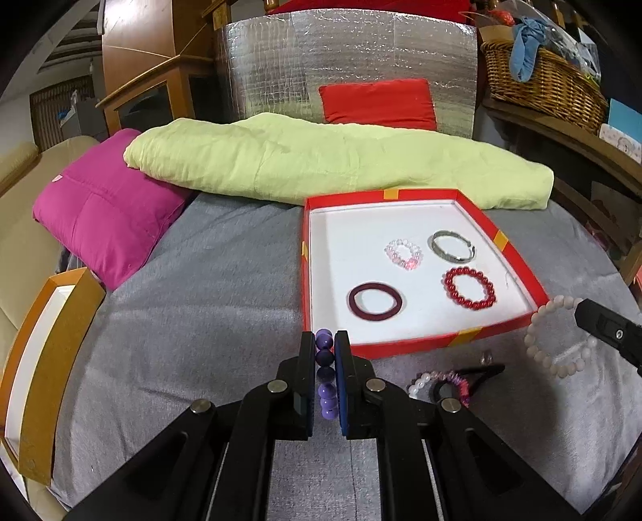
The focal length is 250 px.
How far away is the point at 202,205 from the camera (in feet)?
1.383

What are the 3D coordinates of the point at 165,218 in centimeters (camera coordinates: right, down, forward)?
(-29.4, -10.7, 39.2)

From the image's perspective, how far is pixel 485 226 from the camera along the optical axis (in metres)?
0.302

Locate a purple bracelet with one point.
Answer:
(325, 372)

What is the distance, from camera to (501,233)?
0.875ft

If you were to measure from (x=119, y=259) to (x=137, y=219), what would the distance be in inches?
3.17

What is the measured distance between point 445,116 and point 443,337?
37.90 inches

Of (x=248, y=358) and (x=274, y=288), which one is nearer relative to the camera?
(x=248, y=358)

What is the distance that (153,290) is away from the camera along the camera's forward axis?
11.29 inches

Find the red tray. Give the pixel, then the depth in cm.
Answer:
[521,268], 23.0 cm

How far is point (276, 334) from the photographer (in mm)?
230

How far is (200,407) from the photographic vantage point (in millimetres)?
64

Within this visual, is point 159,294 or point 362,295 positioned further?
point 159,294

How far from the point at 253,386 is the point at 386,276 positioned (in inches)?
7.02

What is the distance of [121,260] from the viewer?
0.306 meters

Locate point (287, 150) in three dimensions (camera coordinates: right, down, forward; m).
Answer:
(-0.054, -0.206, 0.372)

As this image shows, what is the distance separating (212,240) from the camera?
355mm

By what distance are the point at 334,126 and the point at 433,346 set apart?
2.120 ft

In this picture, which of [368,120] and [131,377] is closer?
[131,377]
